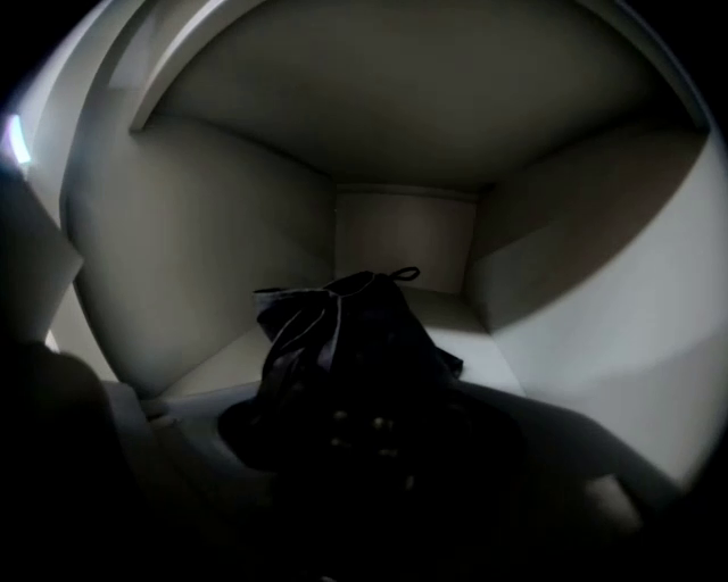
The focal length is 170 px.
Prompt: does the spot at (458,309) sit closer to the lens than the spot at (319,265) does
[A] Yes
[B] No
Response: A

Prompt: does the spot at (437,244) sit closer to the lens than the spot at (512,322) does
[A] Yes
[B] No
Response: B

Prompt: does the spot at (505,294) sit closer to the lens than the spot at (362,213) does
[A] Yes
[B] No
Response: A

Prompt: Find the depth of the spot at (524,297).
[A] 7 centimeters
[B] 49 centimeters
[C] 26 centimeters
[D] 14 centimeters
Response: D

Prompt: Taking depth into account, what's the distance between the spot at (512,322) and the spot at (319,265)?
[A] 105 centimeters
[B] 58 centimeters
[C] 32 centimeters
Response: C

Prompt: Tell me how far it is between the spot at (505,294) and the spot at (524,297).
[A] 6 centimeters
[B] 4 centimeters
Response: B

